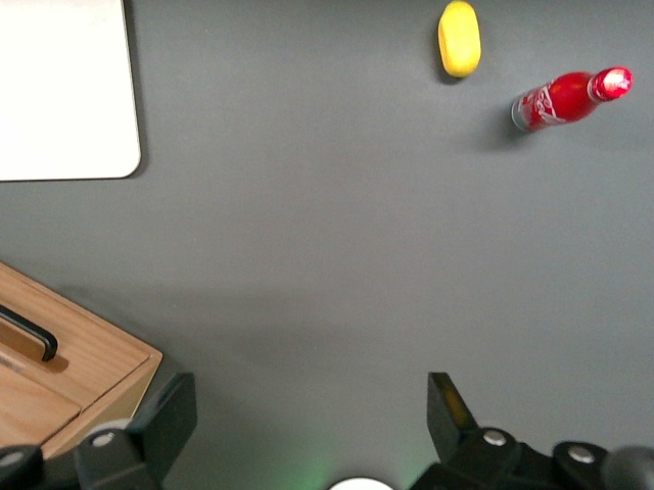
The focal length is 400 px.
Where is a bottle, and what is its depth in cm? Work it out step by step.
Location: (564, 101)
Edges: (562, 75), (582, 118)
Size in the image = √((582 − 562)² + (118 − 75)²) = 47 px
Real size ≈ 4.8 cm
Distance from the camera = focal length × real size / size in the image = 400 × 4.8 / 47 = 40.9 cm
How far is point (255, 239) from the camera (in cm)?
57.7
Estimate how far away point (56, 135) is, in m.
0.56
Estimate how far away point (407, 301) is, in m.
0.58
